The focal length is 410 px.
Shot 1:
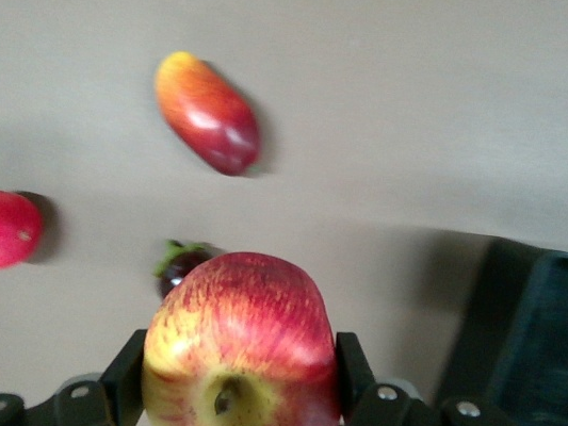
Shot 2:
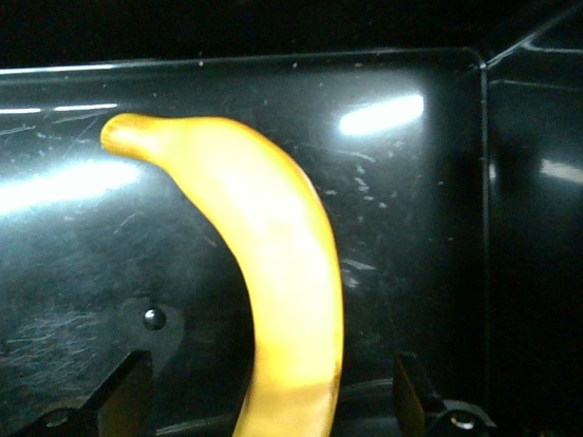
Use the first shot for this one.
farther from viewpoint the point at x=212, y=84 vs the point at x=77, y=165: the point at x=77, y=165
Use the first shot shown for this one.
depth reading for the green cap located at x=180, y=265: 370 mm
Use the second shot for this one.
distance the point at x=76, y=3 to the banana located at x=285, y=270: 107 mm
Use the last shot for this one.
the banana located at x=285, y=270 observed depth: 143 mm
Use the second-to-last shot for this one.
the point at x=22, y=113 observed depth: 407 mm
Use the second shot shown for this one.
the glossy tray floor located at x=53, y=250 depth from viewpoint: 177 mm
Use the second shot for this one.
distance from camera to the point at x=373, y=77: 177 mm
